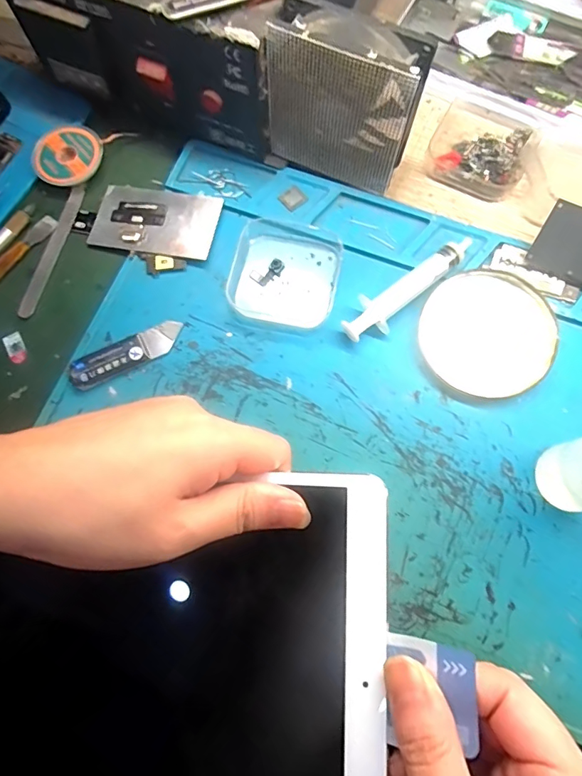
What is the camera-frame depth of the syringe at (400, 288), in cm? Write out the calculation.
Opposite edges: (346, 335), (471, 239)
Real span across the line of sight ≈ 9.3 cm
Span in the image = sqrt((471 - 346)^2 + (335 - 239)^2) = 158 px
Focal length ≈ 460 px
Depth = focal length * real span / span in the image = 460 * 9.3 / 158 = 27.1 cm
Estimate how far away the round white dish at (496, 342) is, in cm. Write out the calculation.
Opposite edges: (417, 337), (559, 337)
Real span across the line of sight ≈ 8.2 cm
Span in the image = 559 - 417 = 142 px
Depth = focal length * real span / span in the image = 460 * 8.2 / 142 = 26.6 cm
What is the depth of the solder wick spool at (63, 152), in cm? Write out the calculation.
Opposite edges: (32, 156), (103, 156)
Real span across the line of sight ≈ 4.7 cm
Span in the image = 103 - 32 = 71 px
Depth = focal length * real span / span in the image = 460 * 4.7 / 71 = 30.5 cm
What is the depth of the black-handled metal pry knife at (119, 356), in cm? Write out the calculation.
Opposite edges: (68, 379), (183, 326)
Real span across the line of sight ≈ 7.4 cm
Span in the image = sqrt((183 - 68)^2 + (379 - 326)^2) = 127 px
Depth = focal length * real span / span in the image = 460 * 7.4 / 127 = 26.8 cm
